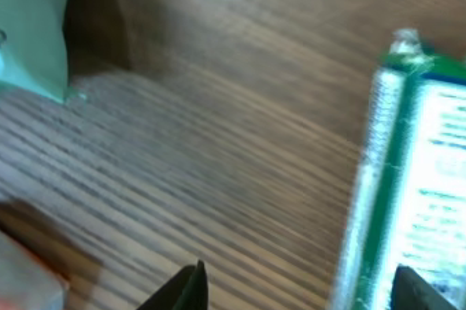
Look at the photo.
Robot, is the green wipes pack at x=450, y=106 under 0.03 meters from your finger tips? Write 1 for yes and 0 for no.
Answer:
0
